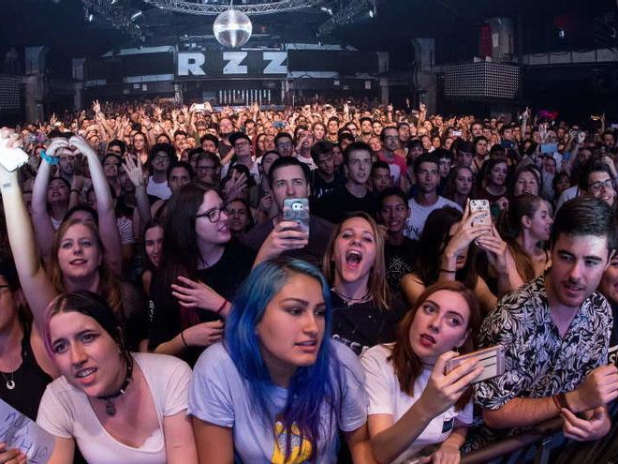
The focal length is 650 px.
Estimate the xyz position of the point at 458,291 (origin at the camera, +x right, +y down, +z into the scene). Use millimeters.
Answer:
(481, 194, 2147)

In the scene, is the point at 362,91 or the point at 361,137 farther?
the point at 362,91

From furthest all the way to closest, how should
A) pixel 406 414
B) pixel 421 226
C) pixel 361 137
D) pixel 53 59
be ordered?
pixel 53 59
pixel 361 137
pixel 421 226
pixel 406 414

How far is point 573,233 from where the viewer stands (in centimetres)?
219

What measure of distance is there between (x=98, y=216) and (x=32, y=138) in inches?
160

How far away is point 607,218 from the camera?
2.21m

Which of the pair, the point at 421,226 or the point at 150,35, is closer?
the point at 421,226

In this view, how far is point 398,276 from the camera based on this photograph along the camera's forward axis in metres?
3.53

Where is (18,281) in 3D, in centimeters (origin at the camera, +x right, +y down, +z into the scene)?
(-104, 18, 229)

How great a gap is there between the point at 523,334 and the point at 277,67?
23761mm

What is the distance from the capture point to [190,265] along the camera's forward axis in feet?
8.96

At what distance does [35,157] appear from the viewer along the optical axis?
684cm

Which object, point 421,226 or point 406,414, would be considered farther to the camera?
point 421,226

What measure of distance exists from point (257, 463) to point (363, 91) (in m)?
24.0

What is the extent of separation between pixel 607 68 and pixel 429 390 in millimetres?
12553

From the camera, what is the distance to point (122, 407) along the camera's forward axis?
6.13ft

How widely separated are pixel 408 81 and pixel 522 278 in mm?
19390

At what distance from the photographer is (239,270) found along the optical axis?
2.82 metres

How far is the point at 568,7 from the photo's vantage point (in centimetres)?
1363

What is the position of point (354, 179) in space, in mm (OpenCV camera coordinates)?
(301, -350, 4393)

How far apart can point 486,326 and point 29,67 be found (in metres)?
18.6

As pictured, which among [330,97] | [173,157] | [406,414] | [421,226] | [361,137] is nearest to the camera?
[406,414]

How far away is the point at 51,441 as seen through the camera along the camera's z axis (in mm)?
1813
